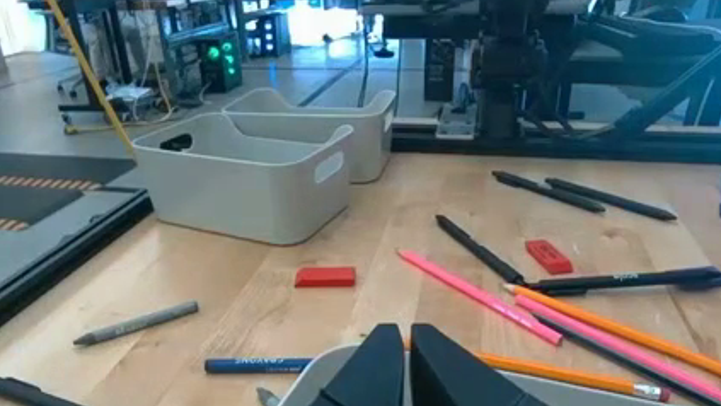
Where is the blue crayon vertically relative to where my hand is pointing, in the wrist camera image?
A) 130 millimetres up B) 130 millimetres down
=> B
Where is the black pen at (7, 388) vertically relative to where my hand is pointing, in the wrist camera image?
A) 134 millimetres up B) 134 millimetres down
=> B
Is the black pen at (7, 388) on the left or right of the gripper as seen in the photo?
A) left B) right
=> A
